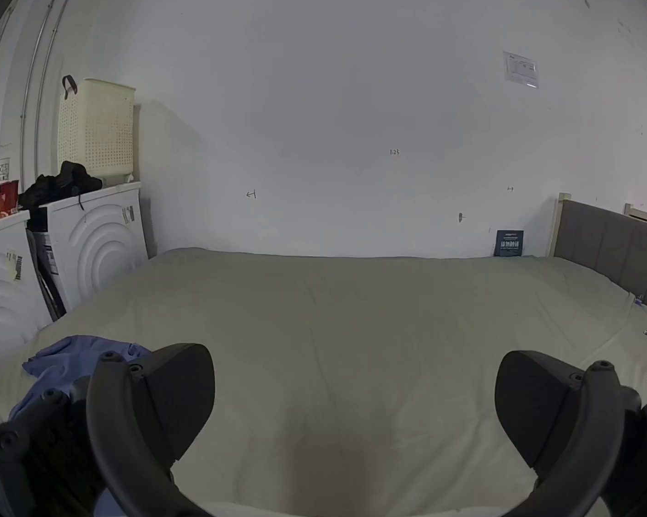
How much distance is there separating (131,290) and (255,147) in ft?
2.57

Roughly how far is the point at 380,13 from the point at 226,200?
3.738 feet

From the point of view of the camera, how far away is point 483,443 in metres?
0.29

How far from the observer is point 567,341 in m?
0.44

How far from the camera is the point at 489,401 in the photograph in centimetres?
36.9

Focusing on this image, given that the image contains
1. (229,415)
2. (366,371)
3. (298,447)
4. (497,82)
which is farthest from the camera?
(497,82)

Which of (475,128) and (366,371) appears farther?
(475,128)

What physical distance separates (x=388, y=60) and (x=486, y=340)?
1.12 meters

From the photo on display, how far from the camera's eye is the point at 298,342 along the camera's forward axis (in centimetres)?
58.5

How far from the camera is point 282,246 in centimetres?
121.8

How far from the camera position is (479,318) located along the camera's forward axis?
24.52 inches

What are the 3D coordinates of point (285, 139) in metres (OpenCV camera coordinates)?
(-0.177, -0.514, 1.048)

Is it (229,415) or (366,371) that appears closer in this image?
(229,415)

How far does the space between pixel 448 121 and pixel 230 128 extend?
0.99 m

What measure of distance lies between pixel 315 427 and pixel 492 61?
1.50m

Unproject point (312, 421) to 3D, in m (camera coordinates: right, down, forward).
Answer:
(-0.025, 0.272, 0.382)

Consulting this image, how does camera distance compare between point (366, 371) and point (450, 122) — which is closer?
point (366, 371)

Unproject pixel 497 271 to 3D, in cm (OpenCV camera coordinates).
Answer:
(70.6, 7.0, 90.7)

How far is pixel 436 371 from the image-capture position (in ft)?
1.53

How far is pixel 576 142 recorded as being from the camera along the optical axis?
0.85 meters

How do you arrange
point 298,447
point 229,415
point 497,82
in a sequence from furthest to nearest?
point 497,82 > point 229,415 > point 298,447

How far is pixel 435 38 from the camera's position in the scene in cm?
79.9

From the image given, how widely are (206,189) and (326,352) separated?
3.256 ft
